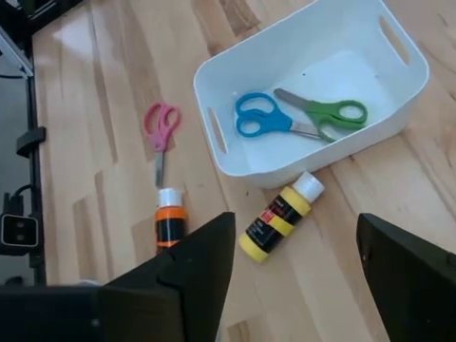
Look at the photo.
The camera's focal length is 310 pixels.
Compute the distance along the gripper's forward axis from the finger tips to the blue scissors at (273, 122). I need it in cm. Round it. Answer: 26 centimetres more.
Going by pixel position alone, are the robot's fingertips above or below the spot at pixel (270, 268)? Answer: In the picture, the robot's fingertips are above the spot at pixel (270, 268).
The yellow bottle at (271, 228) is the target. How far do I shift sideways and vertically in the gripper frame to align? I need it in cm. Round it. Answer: It's 1 centimetre to the left and 10 centimetres down in the gripper's frame.
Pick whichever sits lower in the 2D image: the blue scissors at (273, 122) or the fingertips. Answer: The fingertips are lower in the 2D image.
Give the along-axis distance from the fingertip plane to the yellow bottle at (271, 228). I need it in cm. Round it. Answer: Something like 16 centimetres.
